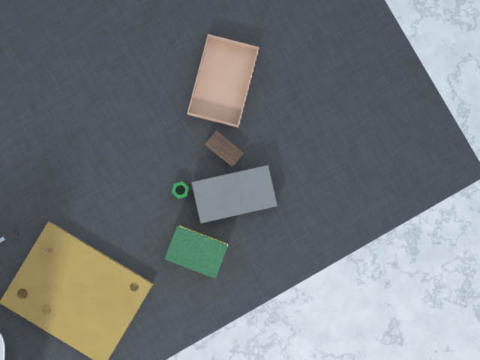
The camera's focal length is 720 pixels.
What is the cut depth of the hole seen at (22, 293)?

12 mm.

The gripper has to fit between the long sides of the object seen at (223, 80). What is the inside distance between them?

84 mm.

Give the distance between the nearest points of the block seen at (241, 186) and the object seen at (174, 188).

7 mm.

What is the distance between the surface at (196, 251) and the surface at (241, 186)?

129 mm.

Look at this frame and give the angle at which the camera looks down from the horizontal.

87°.

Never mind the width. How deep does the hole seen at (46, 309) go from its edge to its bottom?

4 mm.

